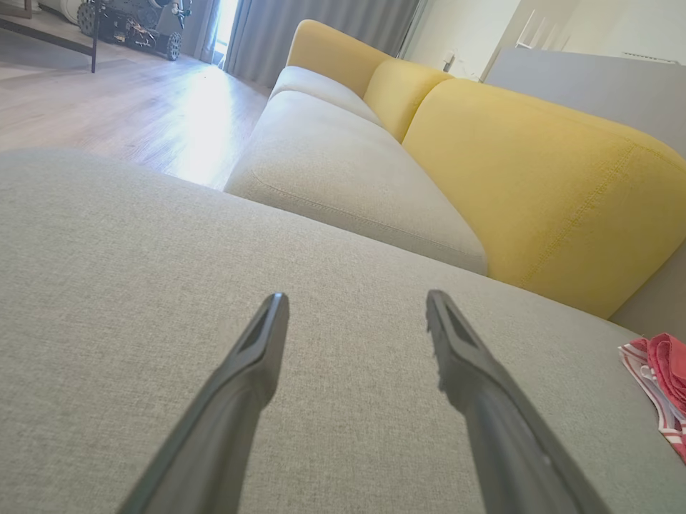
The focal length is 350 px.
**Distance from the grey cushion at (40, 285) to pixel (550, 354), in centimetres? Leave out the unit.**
45.8

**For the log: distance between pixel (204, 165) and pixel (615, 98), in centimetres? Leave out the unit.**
140.4

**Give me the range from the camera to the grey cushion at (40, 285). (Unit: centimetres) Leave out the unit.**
22.1

